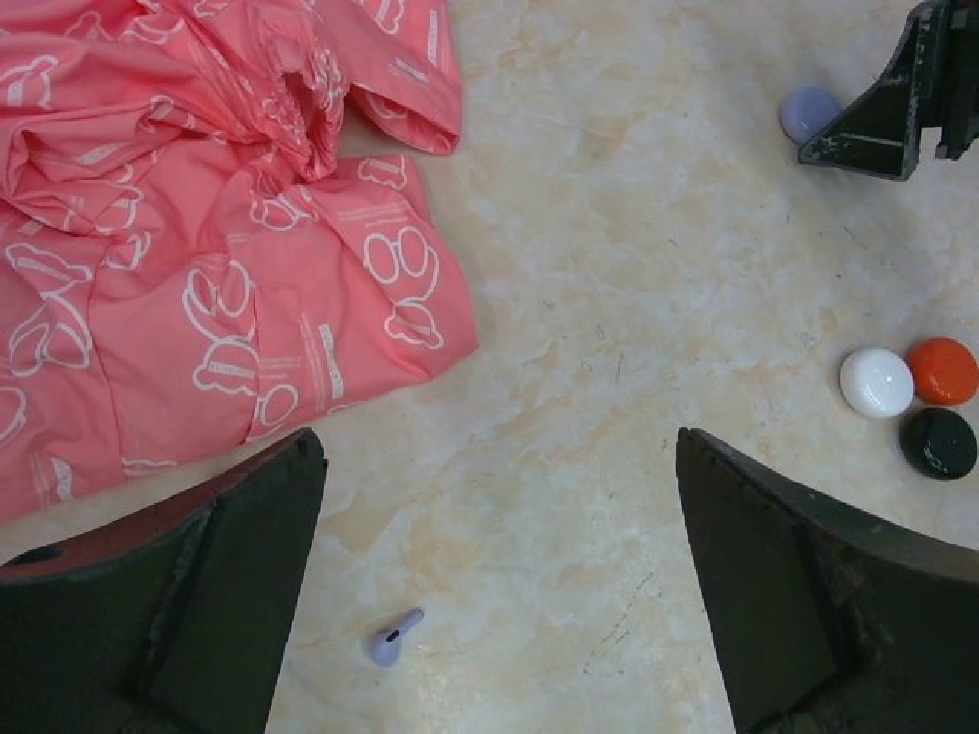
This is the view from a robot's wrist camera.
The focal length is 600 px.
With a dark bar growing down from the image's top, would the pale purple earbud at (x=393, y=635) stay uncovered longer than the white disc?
yes
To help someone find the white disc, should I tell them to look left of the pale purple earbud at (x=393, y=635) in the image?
no
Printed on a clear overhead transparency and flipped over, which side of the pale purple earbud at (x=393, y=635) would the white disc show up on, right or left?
left
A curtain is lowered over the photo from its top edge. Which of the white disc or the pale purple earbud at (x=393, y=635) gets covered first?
the white disc
